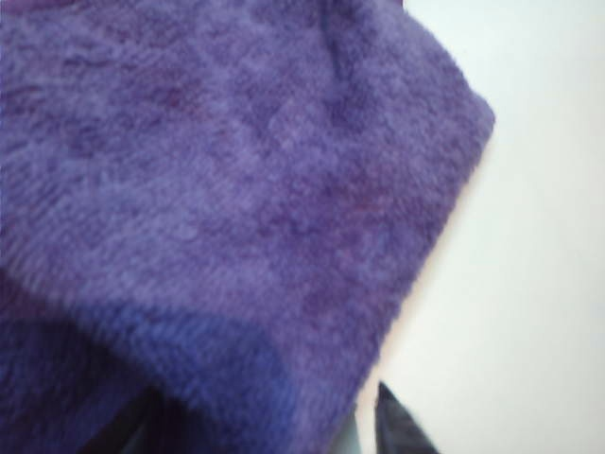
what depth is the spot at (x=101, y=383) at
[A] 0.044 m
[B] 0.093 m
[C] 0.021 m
[B]
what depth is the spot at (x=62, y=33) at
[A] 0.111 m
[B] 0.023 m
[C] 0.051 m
[A]
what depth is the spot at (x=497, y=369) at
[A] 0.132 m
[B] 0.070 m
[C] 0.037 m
[A]
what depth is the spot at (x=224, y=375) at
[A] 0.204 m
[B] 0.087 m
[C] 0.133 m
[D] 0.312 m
[B]
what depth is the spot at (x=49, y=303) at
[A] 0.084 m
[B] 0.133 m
[A]
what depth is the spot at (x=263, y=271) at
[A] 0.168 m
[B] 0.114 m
[B]
